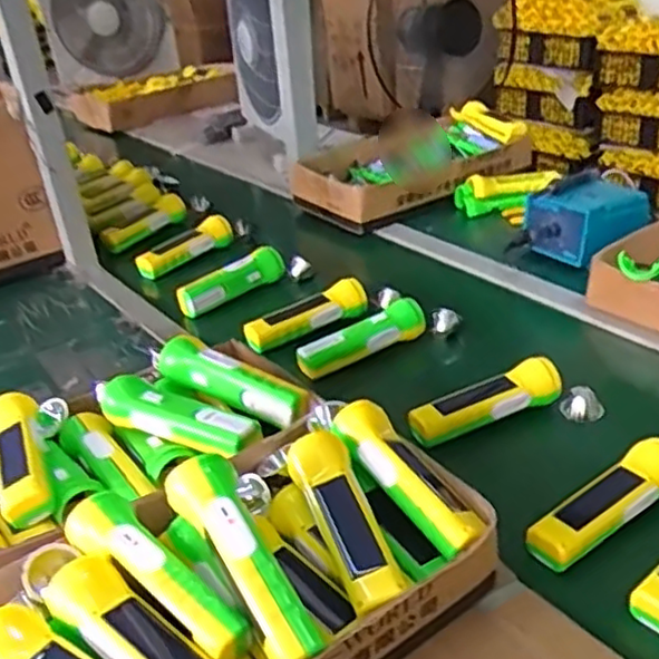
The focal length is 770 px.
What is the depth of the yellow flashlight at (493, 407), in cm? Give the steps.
Edge pixels: (414, 436), (559, 372)
True span: about 16.8 cm
Span in pixels = sqrt((559 - 414)^2 + (436 - 372)^2) = 158 px
Depth = focal length * true span / span in pixels = 770 * 16.8 / 158 = 81.9 cm
